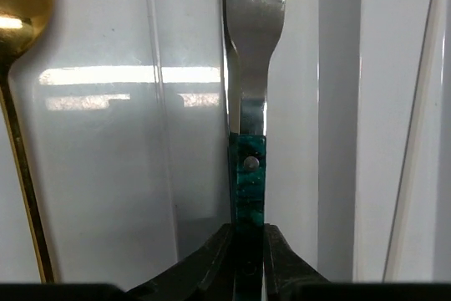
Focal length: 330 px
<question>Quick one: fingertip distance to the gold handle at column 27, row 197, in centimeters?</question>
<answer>approximately 9 cm</answer>
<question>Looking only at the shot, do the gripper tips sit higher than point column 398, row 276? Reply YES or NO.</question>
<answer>YES</answer>
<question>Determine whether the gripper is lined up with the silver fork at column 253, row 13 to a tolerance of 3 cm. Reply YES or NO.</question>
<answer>NO</answer>
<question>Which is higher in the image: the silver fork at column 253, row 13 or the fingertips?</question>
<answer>the silver fork at column 253, row 13</answer>
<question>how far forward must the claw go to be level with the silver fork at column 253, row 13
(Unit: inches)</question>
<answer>approximately 2 in</answer>
